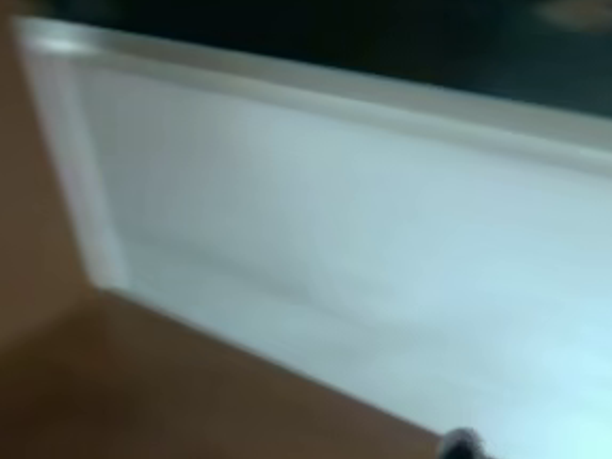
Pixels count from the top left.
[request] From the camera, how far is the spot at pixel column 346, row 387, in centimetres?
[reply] 85.0 cm.
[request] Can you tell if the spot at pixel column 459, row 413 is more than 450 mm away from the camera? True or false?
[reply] True.
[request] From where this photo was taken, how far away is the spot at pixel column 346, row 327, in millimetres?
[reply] 805 mm.
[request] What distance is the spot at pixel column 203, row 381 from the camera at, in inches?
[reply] 36.5 in.
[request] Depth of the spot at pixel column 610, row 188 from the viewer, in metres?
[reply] 0.523 m.
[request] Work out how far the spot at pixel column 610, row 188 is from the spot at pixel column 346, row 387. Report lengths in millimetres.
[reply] 442 mm.
